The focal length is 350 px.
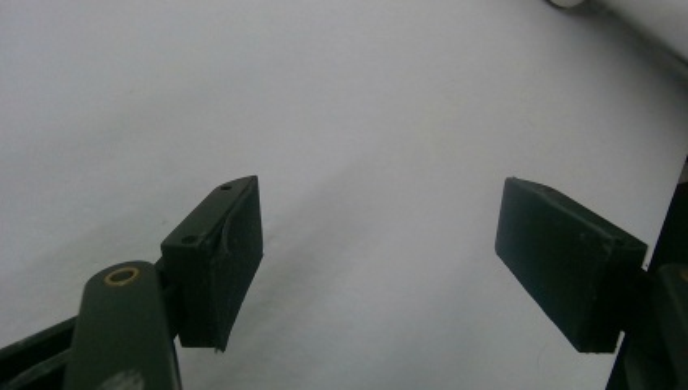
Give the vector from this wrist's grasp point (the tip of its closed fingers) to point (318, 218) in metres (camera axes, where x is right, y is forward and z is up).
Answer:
(-0.021, 0.050, -0.009)

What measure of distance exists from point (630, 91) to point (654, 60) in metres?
0.068

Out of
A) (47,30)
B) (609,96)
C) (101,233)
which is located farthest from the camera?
(609,96)

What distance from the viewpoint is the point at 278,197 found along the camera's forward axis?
0.524ft

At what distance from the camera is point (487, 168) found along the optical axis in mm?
204

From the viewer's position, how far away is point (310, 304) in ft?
0.473

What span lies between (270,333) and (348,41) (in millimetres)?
170

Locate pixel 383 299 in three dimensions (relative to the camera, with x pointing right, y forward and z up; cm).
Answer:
(1.7, 15.4, -4.6)

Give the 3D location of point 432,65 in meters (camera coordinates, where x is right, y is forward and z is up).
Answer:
(0.057, 0.228, 0.084)

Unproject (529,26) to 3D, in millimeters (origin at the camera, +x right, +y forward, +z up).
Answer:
(149, 281, 135)

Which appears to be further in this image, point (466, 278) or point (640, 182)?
point (640, 182)

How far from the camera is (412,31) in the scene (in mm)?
236

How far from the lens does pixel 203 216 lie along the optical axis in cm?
7.6

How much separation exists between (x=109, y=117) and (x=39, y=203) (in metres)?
0.045

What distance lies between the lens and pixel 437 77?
0.735 ft

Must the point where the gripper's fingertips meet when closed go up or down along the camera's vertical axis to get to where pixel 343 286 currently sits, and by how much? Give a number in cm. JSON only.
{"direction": "down", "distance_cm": 3.7}

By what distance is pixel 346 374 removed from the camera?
0.137m

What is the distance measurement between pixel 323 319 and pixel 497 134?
0.510 ft

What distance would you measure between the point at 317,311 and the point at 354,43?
0.159 metres

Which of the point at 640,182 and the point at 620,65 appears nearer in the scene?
the point at 640,182

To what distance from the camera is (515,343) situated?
163 mm

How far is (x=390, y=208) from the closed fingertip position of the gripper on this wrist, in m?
0.064

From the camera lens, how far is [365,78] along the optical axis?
206 mm

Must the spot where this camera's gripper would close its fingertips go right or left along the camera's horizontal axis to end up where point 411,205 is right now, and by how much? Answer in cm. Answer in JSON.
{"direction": "right", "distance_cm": 2.4}

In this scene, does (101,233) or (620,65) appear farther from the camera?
(620,65)

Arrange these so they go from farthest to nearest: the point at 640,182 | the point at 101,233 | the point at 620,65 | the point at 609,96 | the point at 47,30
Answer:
the point at 620,65
the point at 609,96
the point at 640,182
the point at 47,30
the point at 101,233

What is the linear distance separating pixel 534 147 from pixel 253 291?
0.191m
